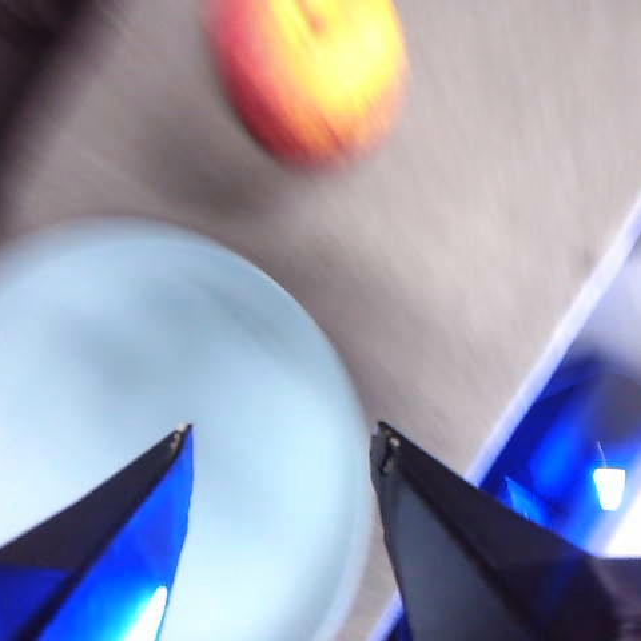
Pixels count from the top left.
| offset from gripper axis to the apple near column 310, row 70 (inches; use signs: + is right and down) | (0.4, -3.1) |
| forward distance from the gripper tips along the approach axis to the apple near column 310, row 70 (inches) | 4.5 |
